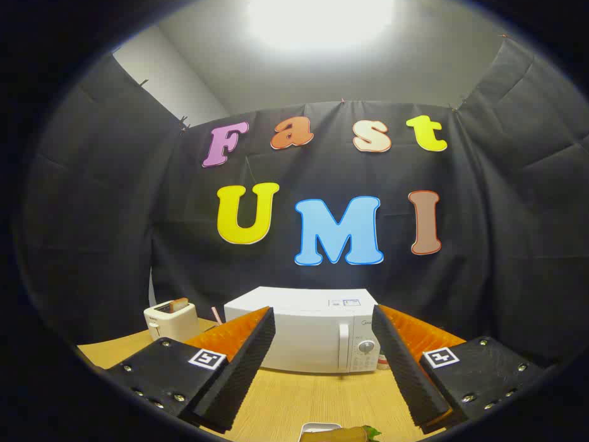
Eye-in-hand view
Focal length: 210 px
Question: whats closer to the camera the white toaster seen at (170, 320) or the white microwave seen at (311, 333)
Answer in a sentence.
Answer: Looking at the white toaster seen at (170, 320) and the white microwave seen at (311, 333), what sits nearer the lens is the white microwave.

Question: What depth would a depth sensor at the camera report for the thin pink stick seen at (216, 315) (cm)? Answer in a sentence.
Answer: The thin pink stick seen at (216, 315) is at a depth of 63.2 cm.

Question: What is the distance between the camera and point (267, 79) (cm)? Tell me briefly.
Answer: Looking through the camera, point (267, 79) is about 176.6 cm away.

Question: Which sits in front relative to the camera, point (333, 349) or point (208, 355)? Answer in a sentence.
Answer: In this photo, of point (333, 349) and point (208, 355), the one closer to the camera is point (208, 355).

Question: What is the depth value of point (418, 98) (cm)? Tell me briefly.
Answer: In camera coordinates, point (418, 98) has a depth of 148.6 cm.

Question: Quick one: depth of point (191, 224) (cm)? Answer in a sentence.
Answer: The estimated depth of point (191, 224) from the camera is 93.6 cm.

